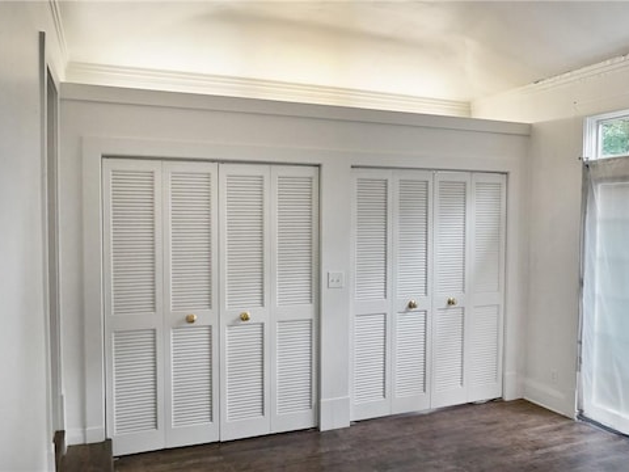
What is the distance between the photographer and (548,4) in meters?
2.92

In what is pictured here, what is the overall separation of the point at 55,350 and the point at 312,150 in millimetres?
2036

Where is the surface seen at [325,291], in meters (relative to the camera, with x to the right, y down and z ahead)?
(0.08, 0.40, 3.61)

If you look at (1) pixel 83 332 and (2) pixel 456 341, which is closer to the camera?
(1) pixel 83 332

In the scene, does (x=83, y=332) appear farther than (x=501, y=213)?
No

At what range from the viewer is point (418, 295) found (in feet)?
12.9

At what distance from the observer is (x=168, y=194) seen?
3273mm

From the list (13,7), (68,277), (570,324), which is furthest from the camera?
(570,324)

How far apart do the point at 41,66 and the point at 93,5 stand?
37.8 inches

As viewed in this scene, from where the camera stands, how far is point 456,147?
3.94 metres

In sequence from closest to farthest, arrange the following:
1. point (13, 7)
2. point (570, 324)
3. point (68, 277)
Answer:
point (13, 7) → point (68, 277) → point (570, 324)

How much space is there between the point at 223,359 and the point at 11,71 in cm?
238

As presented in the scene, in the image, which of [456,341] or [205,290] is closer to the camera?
[205,290]

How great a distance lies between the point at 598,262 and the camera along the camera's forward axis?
11.7 feet

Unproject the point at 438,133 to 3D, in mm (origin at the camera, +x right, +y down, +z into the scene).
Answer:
(985, -817, 3896)

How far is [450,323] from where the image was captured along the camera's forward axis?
403 cm

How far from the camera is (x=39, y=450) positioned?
6.09 ft

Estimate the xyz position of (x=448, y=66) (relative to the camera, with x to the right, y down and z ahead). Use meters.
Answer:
(1.12, -1.41, 4.07)

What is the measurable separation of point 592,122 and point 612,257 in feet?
3.38

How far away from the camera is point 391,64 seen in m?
4.02

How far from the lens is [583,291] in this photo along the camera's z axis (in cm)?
367

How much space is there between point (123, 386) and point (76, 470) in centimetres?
56

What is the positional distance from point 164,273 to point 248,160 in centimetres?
93
